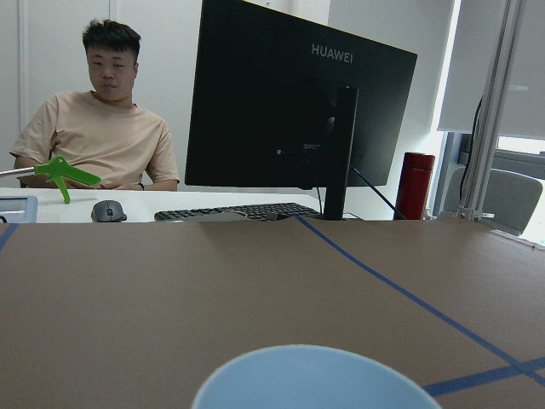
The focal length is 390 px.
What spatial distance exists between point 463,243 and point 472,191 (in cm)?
18.1

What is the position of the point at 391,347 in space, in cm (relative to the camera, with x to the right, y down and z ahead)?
(9.5, 11.6, 31.5)

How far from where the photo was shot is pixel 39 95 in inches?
75.44

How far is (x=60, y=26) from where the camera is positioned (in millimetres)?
1893

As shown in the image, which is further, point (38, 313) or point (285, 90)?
point (285, 90)

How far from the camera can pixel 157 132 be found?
1561 millimetres

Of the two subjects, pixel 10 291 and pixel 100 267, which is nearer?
pixel 10 291

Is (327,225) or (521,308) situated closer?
(521,308)

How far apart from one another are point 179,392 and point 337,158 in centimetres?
57.0

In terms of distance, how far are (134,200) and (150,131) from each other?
0.57 m

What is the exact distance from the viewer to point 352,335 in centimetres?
32.6

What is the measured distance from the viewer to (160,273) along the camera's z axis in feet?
1.32

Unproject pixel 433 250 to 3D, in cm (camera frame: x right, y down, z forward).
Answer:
(24.2, 7.1, 58.9)

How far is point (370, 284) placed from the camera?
435 millimetres

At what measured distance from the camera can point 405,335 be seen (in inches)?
13.21

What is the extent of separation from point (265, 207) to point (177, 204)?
234 millimetres

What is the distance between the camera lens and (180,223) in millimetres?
578

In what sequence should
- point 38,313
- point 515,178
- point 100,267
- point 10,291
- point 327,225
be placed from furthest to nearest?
point 515,178 → point 327,225 → point 100,267 → point 10,291 → point 38,313

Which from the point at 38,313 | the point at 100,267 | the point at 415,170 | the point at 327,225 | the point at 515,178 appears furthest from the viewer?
the point at 515,178

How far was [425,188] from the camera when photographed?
2.731 ft

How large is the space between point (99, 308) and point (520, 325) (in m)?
0.39

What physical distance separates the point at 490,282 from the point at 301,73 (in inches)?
18.50

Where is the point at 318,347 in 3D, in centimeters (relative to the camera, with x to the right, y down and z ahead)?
(3.4, 10.9, 29.6)
